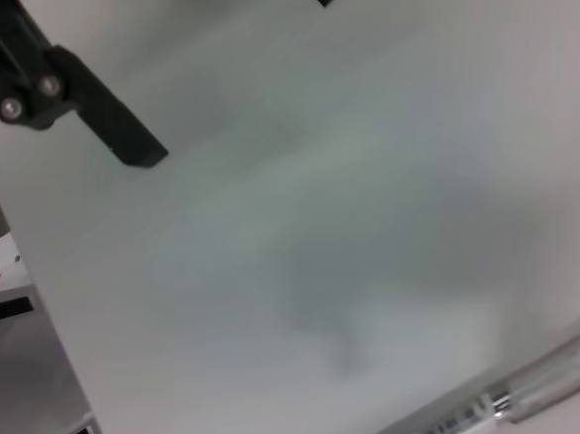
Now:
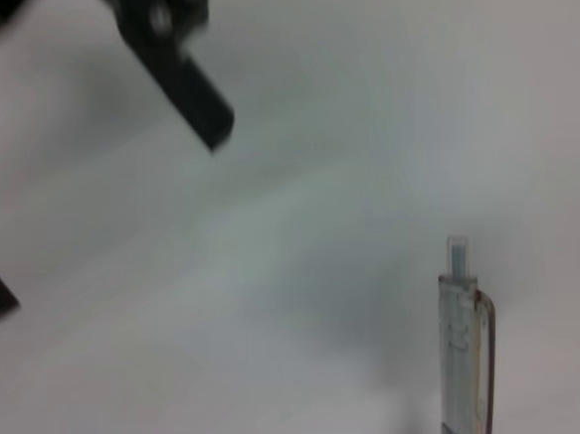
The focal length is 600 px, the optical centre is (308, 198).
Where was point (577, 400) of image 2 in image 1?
out of view
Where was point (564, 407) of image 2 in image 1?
out of view
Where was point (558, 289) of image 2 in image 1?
out of view
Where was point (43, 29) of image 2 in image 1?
out of view
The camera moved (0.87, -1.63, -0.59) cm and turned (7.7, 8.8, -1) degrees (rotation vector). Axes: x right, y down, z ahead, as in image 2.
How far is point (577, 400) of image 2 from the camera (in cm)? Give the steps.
Same point in image 1: out of view, so can't triangulate
Depth by eye ~ 24.7 cm
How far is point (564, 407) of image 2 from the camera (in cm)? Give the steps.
Same point in image 1: out of view, so can't triangulate
Depth by eye ~ 24.7 cm
